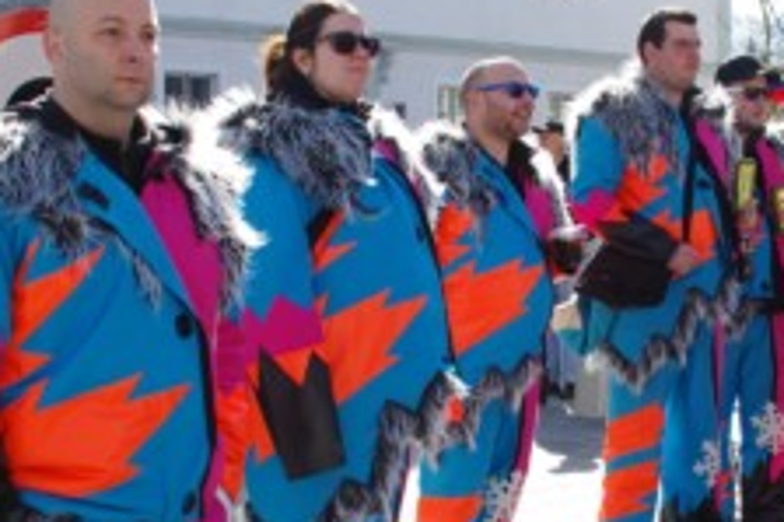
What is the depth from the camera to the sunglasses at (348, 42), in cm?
287.4
